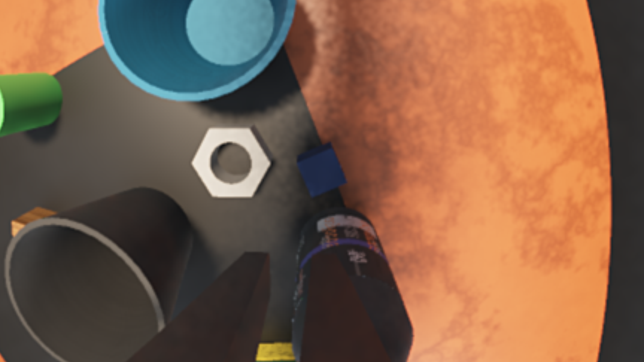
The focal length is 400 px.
Which is nearer to us in this shot, point x=424, y=294 or the cup at x=197, y=0? cup at x=197, y=0
Which is nearer to us in this shot, the cube at x=321, y=169 or point x=635, y=186? cube at x=321, y=169
How far apart are the cube at x=321, y=169 and the cup at x=197, y=0 in real space, point to point? In mm, please. No need to be exact. Digits only. 121
Determine whether the cylinder at x=11, y=103 or point x=519, y=337 is closer to the camera. cylinder at x=11, y=103
Which is closer to the camera if you compare the nut at x=218, y=173 and point x=145, y=256? point x=145, y=256
Find the real distance, not the image one, between the nut at x=218, y=173 and the cylinder at x=11, y=103. In mm, please. No need to be exact. Digits only. 129
Estimate how far point x=145, y=256 lies from point x=635, y=186 in the physical scene. In mm, please. No need to be exact. Digits only. 440
